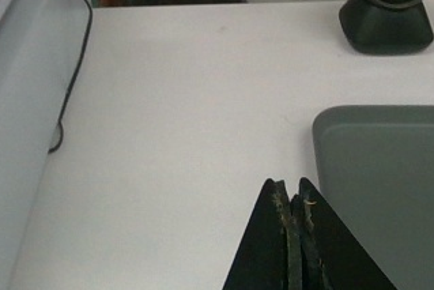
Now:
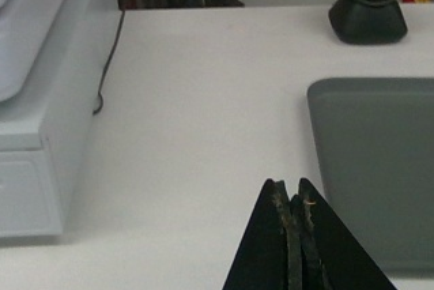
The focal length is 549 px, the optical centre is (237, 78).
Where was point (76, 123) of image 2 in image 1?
[17, 182]
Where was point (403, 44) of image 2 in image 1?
[429, 54]
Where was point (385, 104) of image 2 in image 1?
[409, 139]
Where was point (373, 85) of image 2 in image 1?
[393, 113]
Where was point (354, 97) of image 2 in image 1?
[370, 129]
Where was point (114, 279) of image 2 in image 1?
out of view
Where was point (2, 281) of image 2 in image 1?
out of view
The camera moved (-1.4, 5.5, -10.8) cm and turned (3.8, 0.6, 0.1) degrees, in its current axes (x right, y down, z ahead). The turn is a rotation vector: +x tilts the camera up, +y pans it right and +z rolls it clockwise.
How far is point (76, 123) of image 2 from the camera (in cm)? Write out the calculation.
Same point in image 1: (17, 182)
Lens distortion: small
Corrected for the turn = (17, 182) rotated by (-3.8, -0.6, -0.1) degrees = (7, 221)
Disparity in y = 221 − 123 = 98 px
Pixels from centre = 221 − 78 = 143 px
Depth = (focal length × move down − pixels from centre × move ahead) ÷ disparity = (549 × 5.5 − 143 × (-10.8)) ÷ 98 = (3019.5 − (-1544.4)) ÷ 98 = 4563.9 ÷ 98 = 46.6 cm
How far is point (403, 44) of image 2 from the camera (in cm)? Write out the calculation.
Same point in image 1: (429, 54)
Lens distortion: small
Corrected for the turn = (429, 54) rotated by (-3.8, -0.6, -0.1) degrees = (422, 90)
Disparity in y = 90 − 44 = 46 px
Pixels from centre = 90 − 78 = 12 px
Depth = (focal length × move down − pixels from centre × move ahead) ÷ disparity = (549 × 5.5 − 12 × (-10.8)) ÷ 46 = (3019.5 − (-129.6)) ÷ 46 = 3149.1 ÷ 46 = 68.5 cm
